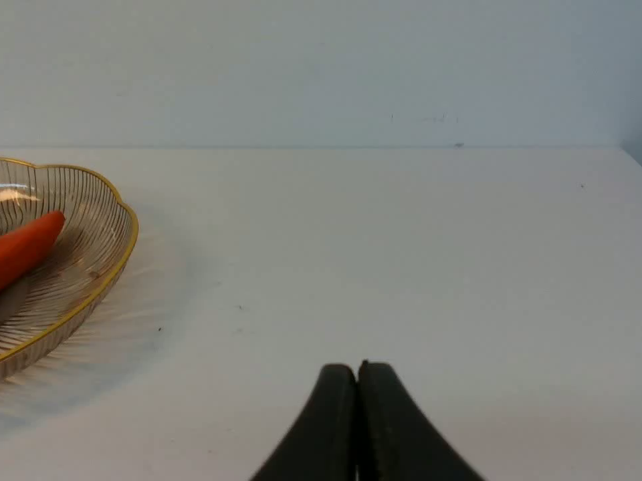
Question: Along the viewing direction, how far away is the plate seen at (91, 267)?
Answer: Around 39.7 cm.

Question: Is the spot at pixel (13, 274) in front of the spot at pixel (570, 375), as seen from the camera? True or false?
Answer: False.

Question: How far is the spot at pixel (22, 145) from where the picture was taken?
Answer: I'd say 59.0 cm.

